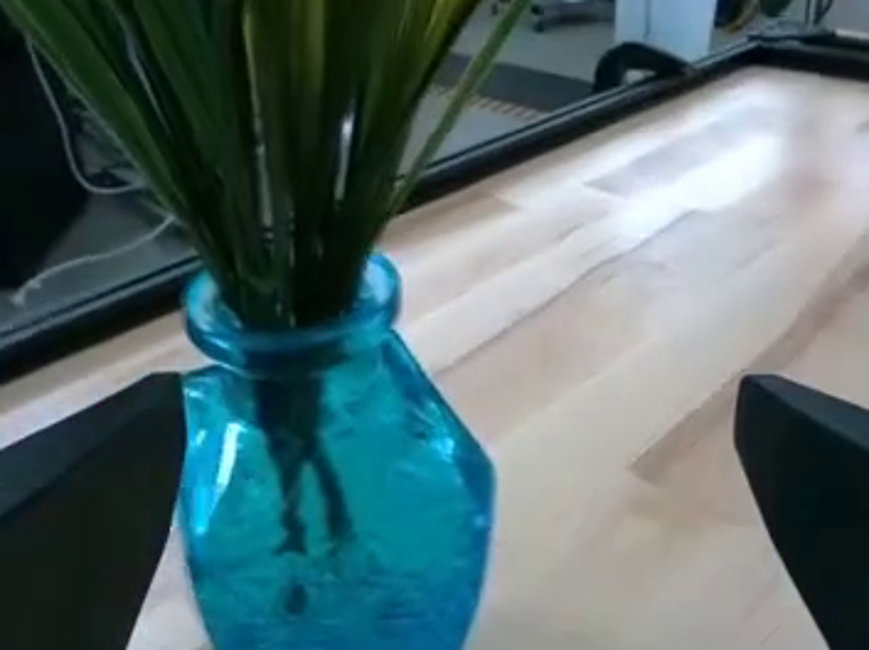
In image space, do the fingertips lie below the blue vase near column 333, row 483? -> No.
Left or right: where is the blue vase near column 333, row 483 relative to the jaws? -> Left, no doubt.
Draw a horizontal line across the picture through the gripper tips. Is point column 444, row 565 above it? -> No.
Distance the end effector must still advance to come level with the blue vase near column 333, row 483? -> About 0.039 m.
